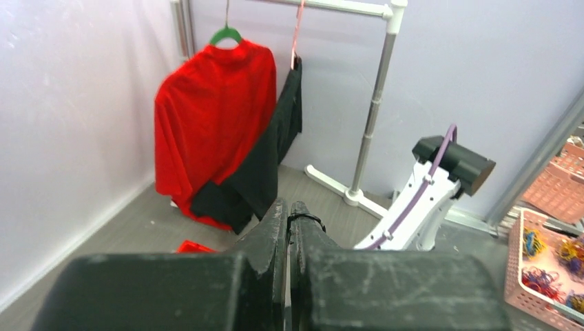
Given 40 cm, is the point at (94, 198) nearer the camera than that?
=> No
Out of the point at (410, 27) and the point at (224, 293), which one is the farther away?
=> The point at (410, 27)
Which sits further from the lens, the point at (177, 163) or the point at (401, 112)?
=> The point at (401, 112)
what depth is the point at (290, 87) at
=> 58.0 cm
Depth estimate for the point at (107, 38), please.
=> 68.2 cm
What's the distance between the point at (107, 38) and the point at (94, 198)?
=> 40.1 cm
